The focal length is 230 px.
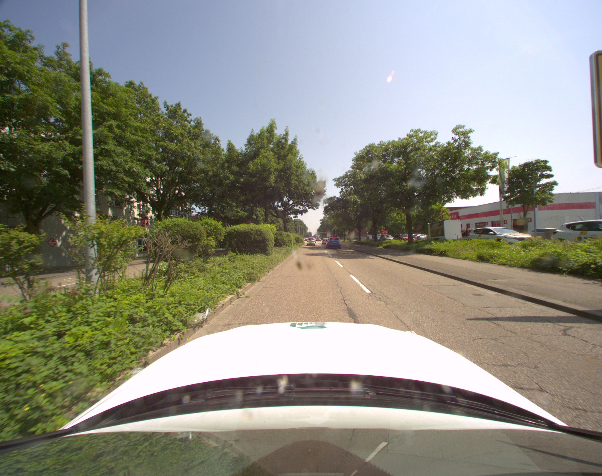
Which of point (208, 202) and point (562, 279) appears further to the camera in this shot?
point (208, 202)

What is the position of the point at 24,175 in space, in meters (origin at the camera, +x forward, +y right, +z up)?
(10.57, -13.17, 2.85)

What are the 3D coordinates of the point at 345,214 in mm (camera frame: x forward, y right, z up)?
(42446, 7670, 4077)

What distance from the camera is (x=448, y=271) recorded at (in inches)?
351

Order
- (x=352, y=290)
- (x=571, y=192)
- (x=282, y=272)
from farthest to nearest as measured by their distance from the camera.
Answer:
(x=571, y=192) → (x=282, y=272) → (x=352, y=290)

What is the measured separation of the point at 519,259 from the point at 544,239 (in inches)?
150

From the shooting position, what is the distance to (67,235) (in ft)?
74.4

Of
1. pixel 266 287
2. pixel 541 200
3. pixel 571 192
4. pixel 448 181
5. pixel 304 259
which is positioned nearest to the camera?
pixel 266 287

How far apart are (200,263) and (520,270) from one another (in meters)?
11.4

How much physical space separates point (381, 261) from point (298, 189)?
1175cm

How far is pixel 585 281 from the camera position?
242 inches

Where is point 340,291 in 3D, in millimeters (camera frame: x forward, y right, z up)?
(6413, 1000, -1533)

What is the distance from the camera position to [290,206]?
1258 inches

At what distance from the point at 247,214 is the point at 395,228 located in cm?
3425

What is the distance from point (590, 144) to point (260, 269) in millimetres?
9048

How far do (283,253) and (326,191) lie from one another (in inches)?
773

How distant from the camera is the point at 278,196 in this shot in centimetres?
2258

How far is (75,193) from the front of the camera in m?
13.3

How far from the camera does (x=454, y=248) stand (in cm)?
1391

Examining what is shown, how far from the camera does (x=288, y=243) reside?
90.2 feet

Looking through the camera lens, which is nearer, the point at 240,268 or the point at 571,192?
the point at 240,268

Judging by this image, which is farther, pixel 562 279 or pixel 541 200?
pixel 541 200

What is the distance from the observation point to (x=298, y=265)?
41.6ft
